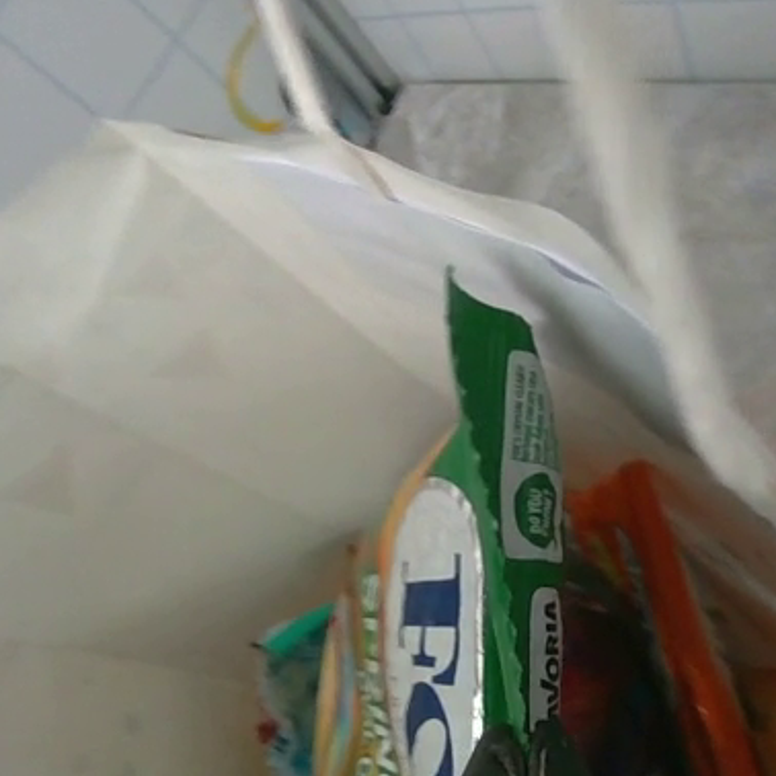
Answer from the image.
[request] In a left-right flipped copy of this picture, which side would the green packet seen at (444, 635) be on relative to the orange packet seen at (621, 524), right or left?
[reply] Right
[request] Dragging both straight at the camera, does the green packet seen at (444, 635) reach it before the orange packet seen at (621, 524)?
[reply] Yes
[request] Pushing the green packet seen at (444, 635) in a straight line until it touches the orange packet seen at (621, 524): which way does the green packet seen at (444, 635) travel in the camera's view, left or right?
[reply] Right
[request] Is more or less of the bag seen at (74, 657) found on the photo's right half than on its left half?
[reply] Less
